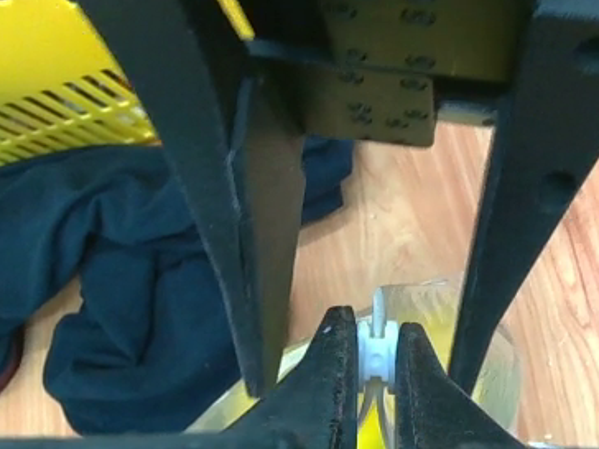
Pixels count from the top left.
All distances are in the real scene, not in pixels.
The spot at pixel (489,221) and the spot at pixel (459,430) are 6 cm apart.
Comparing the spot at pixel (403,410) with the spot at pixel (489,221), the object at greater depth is the spot at pixel (489,221).
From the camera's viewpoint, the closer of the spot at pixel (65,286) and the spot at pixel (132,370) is the spot at pixel (132,370).
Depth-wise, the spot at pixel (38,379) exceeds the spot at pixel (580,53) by 42 cm.
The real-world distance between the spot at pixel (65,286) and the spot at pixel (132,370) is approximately 12 cm.
